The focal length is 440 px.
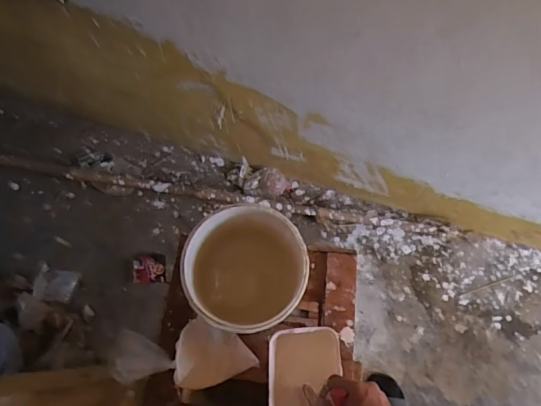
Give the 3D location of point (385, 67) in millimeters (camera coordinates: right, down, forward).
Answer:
(211, -248, 797)

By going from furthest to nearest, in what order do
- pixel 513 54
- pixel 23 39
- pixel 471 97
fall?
1. pixel 23 39
2. pixel 471 97
3. pixel 513 54

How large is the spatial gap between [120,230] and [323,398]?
1042mm

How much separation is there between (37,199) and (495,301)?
1478mm

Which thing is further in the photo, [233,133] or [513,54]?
[233,133]

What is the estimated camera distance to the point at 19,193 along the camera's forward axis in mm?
1440

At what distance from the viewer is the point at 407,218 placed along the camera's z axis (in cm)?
139.5

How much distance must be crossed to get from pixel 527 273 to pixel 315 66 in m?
0.966

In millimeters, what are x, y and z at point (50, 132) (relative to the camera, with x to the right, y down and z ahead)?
(-710, -228, 1441)

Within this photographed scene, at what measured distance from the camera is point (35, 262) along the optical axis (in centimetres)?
139.3

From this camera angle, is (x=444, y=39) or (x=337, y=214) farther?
(x=337, y=214)

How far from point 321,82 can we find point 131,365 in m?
0.644

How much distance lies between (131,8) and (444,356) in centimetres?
120.4

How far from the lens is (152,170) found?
1.495 m

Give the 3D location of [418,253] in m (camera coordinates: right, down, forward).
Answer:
(0.468, 0.158, 1.368)

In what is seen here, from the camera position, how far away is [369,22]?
0.714 meters

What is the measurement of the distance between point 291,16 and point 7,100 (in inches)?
50.46

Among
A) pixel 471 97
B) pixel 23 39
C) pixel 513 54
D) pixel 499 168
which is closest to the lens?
pixel 513 54

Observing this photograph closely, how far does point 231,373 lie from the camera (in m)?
0.747

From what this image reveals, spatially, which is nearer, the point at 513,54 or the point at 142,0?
the point at 513,54

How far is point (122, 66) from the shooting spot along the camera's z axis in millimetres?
1155

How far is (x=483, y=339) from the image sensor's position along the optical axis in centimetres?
127.3

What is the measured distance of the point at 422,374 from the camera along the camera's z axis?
1260 millimetres
